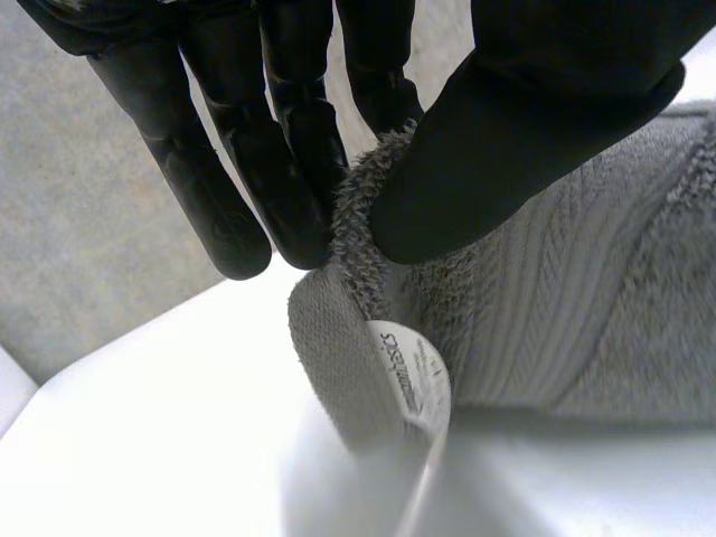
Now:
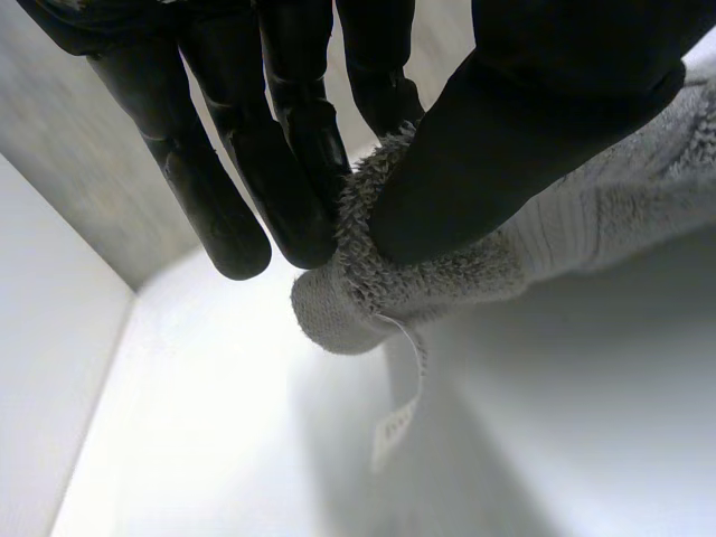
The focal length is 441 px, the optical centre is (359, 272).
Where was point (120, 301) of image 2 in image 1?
[13, 399]
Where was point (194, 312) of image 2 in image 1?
[91, 414]
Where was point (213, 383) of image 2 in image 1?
[78, 514]
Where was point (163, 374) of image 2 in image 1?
[25, 500]
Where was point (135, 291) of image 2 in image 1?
[39, 384]
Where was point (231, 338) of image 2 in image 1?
[119, 449]
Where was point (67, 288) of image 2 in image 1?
out of view
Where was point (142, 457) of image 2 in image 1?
out of view
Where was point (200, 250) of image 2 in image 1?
[124, 338]
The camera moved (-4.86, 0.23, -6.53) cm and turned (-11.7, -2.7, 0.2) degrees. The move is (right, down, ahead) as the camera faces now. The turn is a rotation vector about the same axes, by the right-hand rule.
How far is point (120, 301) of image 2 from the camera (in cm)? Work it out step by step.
In image 1: (13, 399)
Lens distortion: small
Without the rotation = (13, 399) rotated by (11.7, 2.7, -0.2) degrees = (57, 304)
Parallax in x = 57 − 120 = -63 px
Pixels from centre = 57 − 359 = -302 px
Depth = (focal length × move right − pixels from centre × move ahead) ÷ parallax = (441 × (-4.86) − (-302) × (-6.53)) ÷ (-63) = (-2143.26 − 1972.06) ÷ (-63) = -4115.32 ÷ (-63) = 65.3 cm
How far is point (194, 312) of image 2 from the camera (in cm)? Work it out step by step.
In image 1: (91, 414)
Lens distortion: small
Without the rotation = (91, 414) rotated by (11.7, 2.7, -0.2) degrees = (129, 318)
Parallax in x = 129 − 194 = -65 px
Pixels from centre = 129 − 359 = -230 px
Depth = (focal length × move right − pixels from centre × move ahead) ÷ parallax = (441 × (-4.86) − (-230) × (-6.53)) ÷ (-65) = (-2143.26 − 1501.9) ÷ (-65) = -3645.16 ÷ (-65) = 56.1 cm
